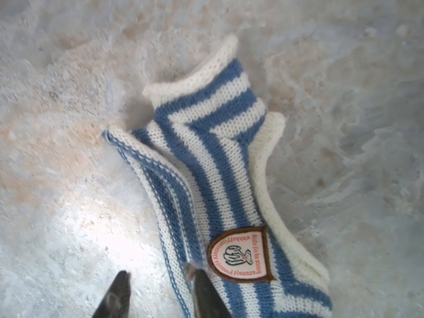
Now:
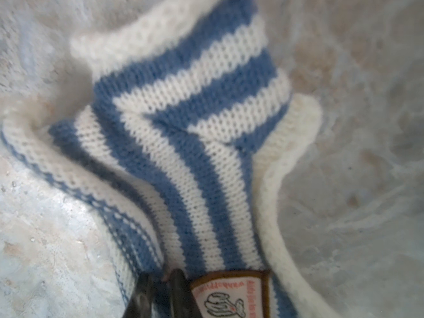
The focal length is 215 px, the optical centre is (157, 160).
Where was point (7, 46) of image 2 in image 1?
[98, 91]
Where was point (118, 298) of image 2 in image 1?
[160, 261]
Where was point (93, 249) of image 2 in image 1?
[143, 222]
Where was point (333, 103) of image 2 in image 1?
[297, 119]
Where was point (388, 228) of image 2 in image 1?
[348, 202]
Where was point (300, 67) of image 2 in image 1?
[274, 98]
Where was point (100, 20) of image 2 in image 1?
[153, 76]
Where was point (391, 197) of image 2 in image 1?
[346, 180]
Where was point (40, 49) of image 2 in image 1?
[117, 93]
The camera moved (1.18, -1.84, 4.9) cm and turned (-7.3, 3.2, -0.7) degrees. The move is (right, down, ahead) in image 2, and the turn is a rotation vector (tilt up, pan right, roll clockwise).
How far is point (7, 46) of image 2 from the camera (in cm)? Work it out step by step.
In image 1: (98, 91)
Lens distortion: small, but non-square pixels can throw off triangulation
Depth by eye ≈ 8.2 cm
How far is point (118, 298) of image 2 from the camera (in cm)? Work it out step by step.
In image 1: (160, 261)
Lens distortion: small, but non-square pixels can throw off triangulation
Depth by eye ≈ 10.7 cm
